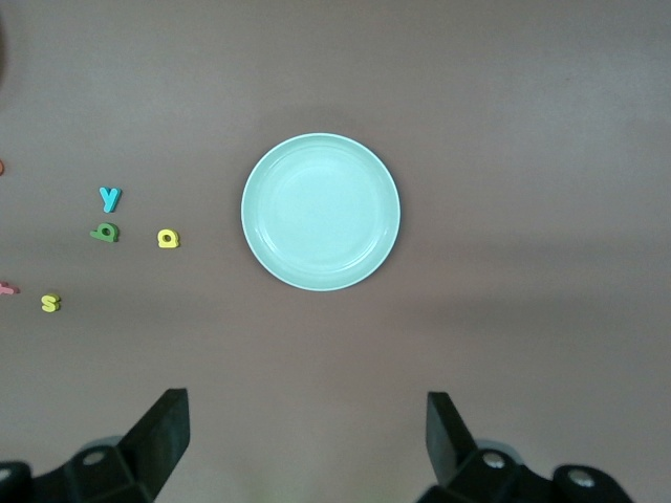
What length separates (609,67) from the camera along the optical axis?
0.481 metres

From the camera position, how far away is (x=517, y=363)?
1.877 feet

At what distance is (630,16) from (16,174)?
2.578ft

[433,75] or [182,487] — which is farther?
[182,487]

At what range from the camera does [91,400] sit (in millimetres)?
608

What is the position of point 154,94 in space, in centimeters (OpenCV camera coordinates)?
(-22.9, -19.8, 50.2)

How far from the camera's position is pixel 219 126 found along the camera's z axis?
20.04 inches

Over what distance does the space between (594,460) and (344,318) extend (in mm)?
440

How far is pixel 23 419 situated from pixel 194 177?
472mm

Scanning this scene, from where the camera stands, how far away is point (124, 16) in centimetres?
48.2

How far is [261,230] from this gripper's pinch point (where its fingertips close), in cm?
38.8

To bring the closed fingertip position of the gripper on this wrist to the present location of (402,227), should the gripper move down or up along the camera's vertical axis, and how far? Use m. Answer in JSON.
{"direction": "up", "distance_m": 0.093}

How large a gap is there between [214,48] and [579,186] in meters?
0.486

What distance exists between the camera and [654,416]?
58.5cm

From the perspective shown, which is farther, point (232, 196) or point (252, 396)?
point (252, 396)

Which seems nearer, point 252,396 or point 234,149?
point 234,149

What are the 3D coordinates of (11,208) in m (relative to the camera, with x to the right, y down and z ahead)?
(-0.440, -0.061, 0.540)

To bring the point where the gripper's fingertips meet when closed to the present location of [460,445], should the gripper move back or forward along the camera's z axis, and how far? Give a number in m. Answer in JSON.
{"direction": "back", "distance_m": 0.050}

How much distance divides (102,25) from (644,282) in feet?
2.514

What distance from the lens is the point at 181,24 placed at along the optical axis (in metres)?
0.482

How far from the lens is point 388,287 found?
21.74 inches

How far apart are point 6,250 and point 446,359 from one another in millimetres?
630

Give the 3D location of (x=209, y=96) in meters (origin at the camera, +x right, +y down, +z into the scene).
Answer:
(-0.160, -0.194, 0.501)

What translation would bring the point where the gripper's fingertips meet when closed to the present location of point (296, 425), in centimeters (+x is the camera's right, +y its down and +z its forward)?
(-5.2, 20.0, 44.3)

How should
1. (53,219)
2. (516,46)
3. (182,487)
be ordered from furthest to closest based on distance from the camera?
(182,487) > (53,219) > (516,46)

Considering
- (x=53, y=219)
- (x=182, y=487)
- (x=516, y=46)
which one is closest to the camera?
(x=516, y=46)

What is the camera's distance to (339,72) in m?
0.490
